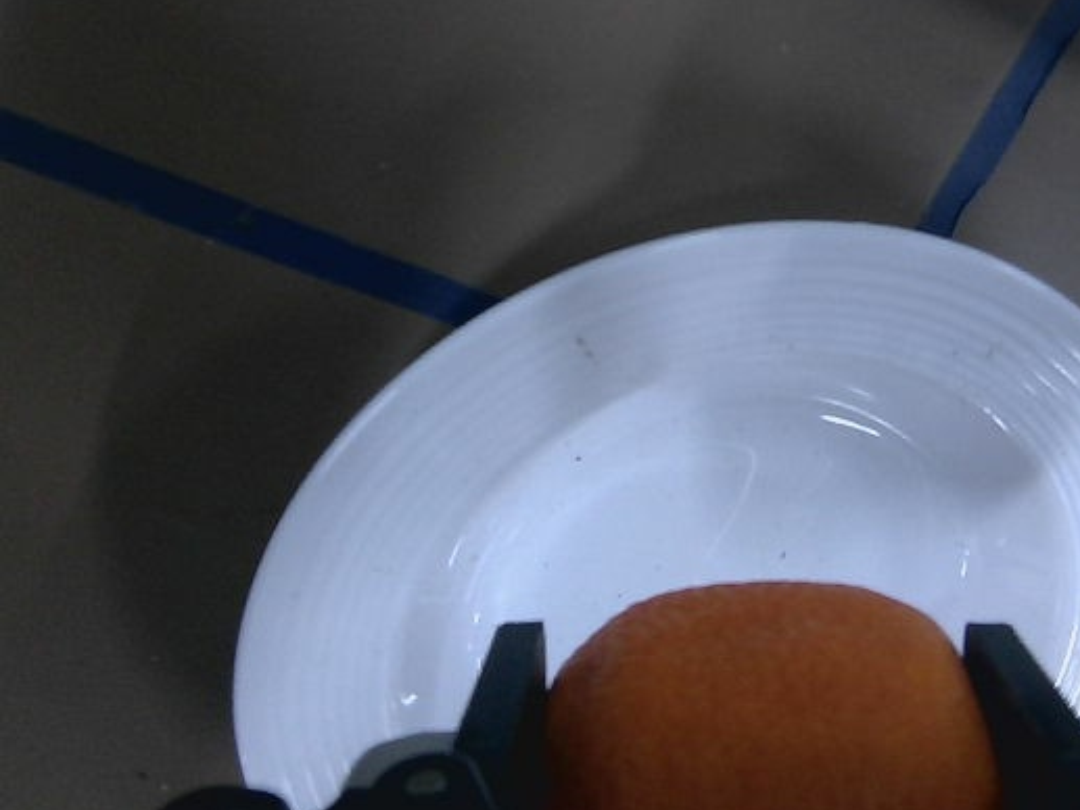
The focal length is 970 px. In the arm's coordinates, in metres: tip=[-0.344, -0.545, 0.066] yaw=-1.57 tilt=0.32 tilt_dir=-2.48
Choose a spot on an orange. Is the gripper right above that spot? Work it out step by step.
Orange: at (778, 702)
Where the gripper would land: (749, 672)
Error right in the picture ≈ 0.000 m
Error up in the picture ≈ 0.008 m (as if seen from straight overhead; perspective puts the point's pixel below the landing spot)
Picture right, in the arm's axes = (cos(yaw), sin(yaw)) = (cos(-1.57), sin(-1.57)) = (0.001, -1.000)
Picture up, in the arm's axes = (-sin(yaw), cos(yaw)) = (1.000, 0.001)
Move = error right * picture right + error up * picture up = 0.000 * (0.001, -1.000) + 0.008 * (1.000, 0.001) = (0.008, 0.000) m
New position = tip + move = (-0.344, -0.545) + (0.008, 0.000) = (-0.336, -0.545) m
Length of the move = sqrt(0.008^2 + 0.000^2) = 0.008 m
Lined up (within 0.02 m)? 0.008 < 0.02, so yes
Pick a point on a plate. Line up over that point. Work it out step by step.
Plate: at (778, 399)
Where the gripper would land: (749, 672)
Error right in the picture ≈ 0.023 m
Error up in the picture ≈ 0.021 m
Picture right, in the arm's axes = (cos(yaw), sin(yaw)) = (cos(-1.57), sin(-1.57)) = (0.001, -1.000)
Picture up, in the arm's axes = (-sin(yaw), cos(yaw)) = (1.000, 0.001)
Move = error right * picture right + error up * picture up = 0.023 * (0.001, -1.000) + 0.021 * (1.000, 0.001) = (0.021, -0.023) m
New position = tip + move = (-0.344, -0.545) + (0.021, -0.023) = (-0.323, -0.568) m
Length of the move = sqrt(0.021^2 + (-0.023)^2) = 0.031 m
Lined up to begin with (within 0.02 m)? 0.031 >= 0.02, so no
